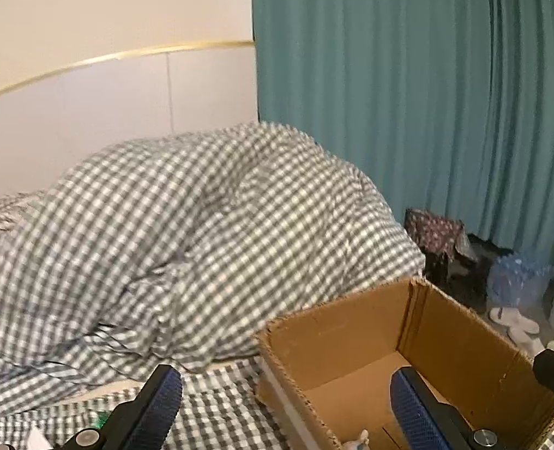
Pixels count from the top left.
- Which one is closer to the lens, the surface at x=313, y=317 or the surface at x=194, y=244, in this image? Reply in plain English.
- Pretty sure it's the surface at x=313, y=317.
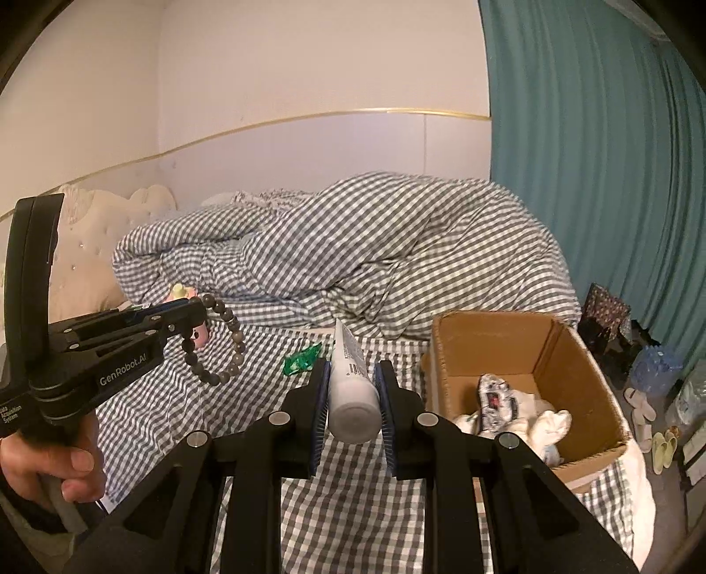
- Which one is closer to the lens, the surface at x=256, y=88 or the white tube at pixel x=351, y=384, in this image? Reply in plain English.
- Pretty sure it's the white tube at pixel x=351, y=384.
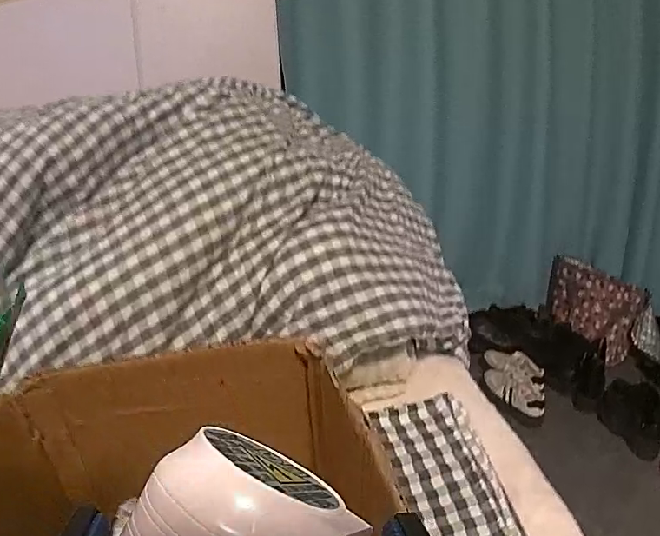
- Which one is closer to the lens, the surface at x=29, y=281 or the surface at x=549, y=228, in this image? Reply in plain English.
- Pretty sure it's the surface at x=29, y=281.
